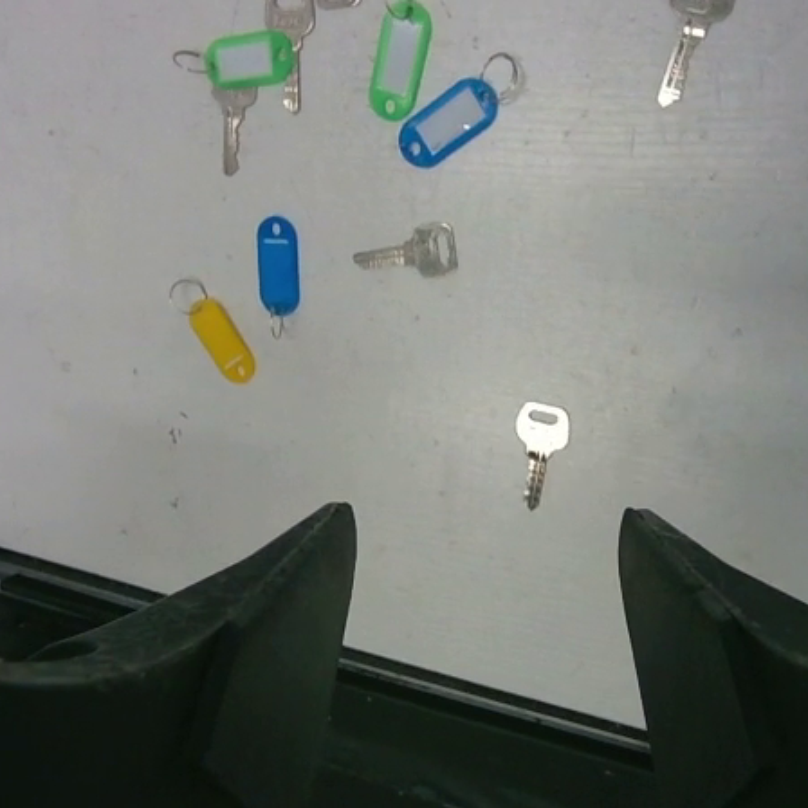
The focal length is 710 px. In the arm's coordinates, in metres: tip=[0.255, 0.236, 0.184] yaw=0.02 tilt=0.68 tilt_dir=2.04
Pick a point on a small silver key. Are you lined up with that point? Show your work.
Small silver key: at (428, 251)
Going straight down, the gripper lands at: (624, 370)
Gap right in the image ≈ -0.094 m
Gap up in the image ≈ 0.050 m
Image right, in the arm's axes = (cos(yaw), sin(yaw)) = (cos(0.02), sin(0.02)) = (1.000, 0.020)
Image up, in the arm's axes = (-sin(yaw), cos(yaw)) = (-0.020, 1.000)
Move = gap right × image right + gap up × image up = -0.094 × (1.000, 0.020) + 0.050 × (-0.020, 1.000) = (-0.095, 0.048) m
Goal = tip + move = (0.255, 0.236) + (-0.095, 0.048) = (0.160, 0.284) m
Length of the move = √((-0.095)² + 0.048²) = 0.106 m
Lined up (within 0.02 m)? 0.106 ≥ 0.02, so no
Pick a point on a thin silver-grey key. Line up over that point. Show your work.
Thin silver-grey key: at (237, 100)
Going straight down, the gripper lands at: (624, 370)
Gap right in the image ≈ -0.193 m
Gap up in the image ≈ 0.121 m
Image right, in the arm's axes = (cos(yaw), sin(yaw)) = (cos(0.02), sin(0.02)) = (1.000, 0.020)
Image up, in the arm's axes = (-sin(yaw), cos(yaw)) = (-0.020, 1.000)
Move = gap right × image right + gap up × image up = -0.193 × (1.000, 0.020) + 0.121 × (-0.020, 1.000) = (-0.195, 0.117) m
Goal = tip + move = (0.255, 0.236) + (-0.195, 0.117) = (0.060, 0.353) m
Length of the move = √((-0.195)² + 0.117²) = 0.227 m
Already lined up (within 0.02 m)? 0.227 ≥ 0.02, so no
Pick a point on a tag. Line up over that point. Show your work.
Tag: at (404, 36)
Going straight down, the gripper lands at: (624, 370)
Gap right in the image ≈ -0.102 m
Gap up in the image ≈ 0.141 m
Image right, in the arm's axes = (cos(yaw), sin(yaw)) = (cos(0.02), sin(0.02)) = (1.000, 0.020)
Image up, in the arm's axes = (-sin(yaw), cos(yaw)) = (-0.020, 1.000)
Move = gap right × image right + gap up × image up = -0.102 × (1.000, 0.020) + 0.141 × (-0.020, 1.000) = (-0.105, 0.139) m
Goal = tip + move = (0.255, 0.236) + (-0.105, 0.139) = (0.150, 0.375) m
Length of the move = √((-0.105)² + 0.139²) = 0.174 m
Already lined up (within 0.02 m)? 0.174 ≥ 0.02, so no
